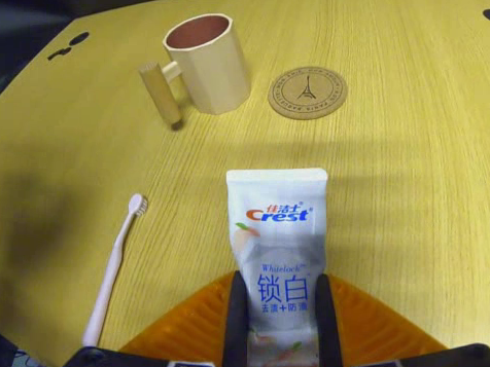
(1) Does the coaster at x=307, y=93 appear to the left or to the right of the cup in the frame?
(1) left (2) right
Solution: (2) right
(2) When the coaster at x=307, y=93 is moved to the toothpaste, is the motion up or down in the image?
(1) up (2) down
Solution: (2) down
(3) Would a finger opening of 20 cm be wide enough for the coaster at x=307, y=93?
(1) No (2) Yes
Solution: (2) Yes
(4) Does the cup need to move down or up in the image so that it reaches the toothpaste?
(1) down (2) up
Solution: (1) down
